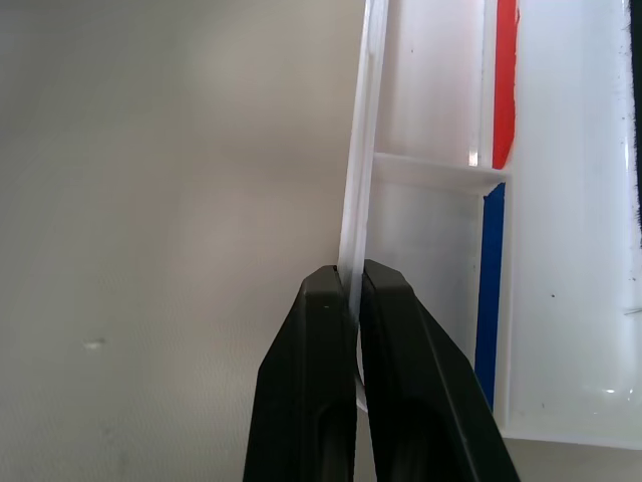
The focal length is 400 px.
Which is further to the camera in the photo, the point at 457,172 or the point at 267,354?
the point at 457,172

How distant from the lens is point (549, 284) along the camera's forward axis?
4.16 inches

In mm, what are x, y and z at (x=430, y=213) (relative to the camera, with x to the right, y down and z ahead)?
(33, -7, 114)

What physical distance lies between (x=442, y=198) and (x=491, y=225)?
0.015 meters

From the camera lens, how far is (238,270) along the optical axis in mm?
114

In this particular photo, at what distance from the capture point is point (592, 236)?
108 millimetres

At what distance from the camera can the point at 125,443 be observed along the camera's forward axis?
0.328 feet

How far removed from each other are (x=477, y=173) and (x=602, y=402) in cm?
6.7

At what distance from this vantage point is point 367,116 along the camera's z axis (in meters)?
0.116

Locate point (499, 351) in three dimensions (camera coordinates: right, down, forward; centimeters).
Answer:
(4.8, 2.9, 10.1)

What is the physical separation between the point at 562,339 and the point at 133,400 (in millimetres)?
113

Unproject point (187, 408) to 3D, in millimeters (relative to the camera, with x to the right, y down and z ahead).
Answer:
(-33, 45, 104)

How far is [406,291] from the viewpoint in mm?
75

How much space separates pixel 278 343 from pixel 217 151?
75mm

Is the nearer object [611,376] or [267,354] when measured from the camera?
[267,354]

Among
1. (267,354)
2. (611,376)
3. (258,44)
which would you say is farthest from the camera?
(258,44)

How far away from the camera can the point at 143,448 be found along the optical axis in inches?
3.94

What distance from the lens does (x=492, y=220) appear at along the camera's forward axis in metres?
0.113

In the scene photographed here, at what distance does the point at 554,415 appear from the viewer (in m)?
0.096

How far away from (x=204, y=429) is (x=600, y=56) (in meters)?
0.158

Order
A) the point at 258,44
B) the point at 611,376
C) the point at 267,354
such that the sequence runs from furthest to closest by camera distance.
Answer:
the point at 258,44, the point at 611,376, the point at 267,354

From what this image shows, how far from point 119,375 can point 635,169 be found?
0.506ft
